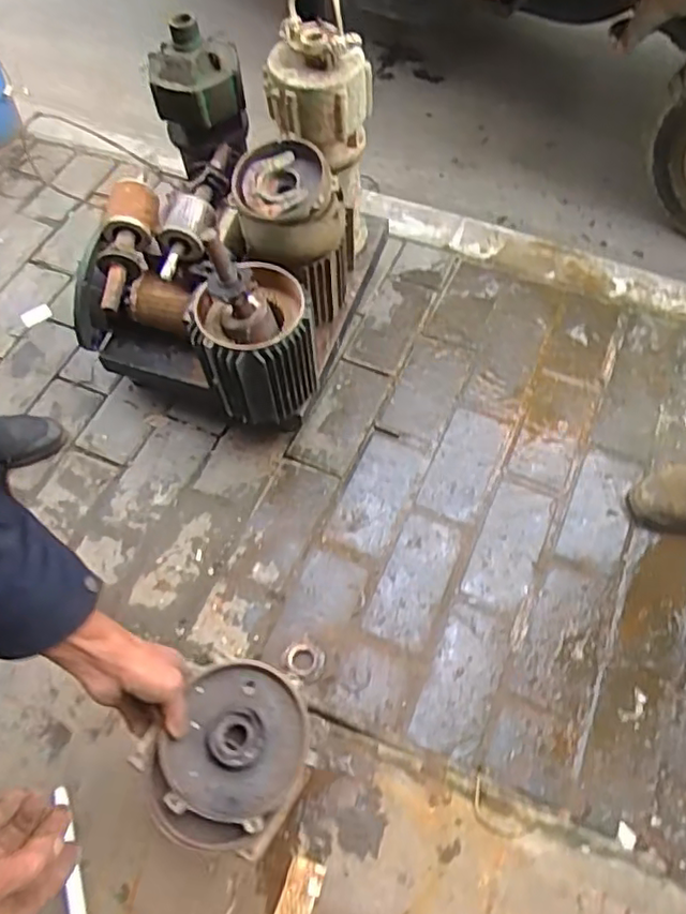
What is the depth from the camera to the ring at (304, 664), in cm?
100.6
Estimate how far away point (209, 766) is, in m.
0.654
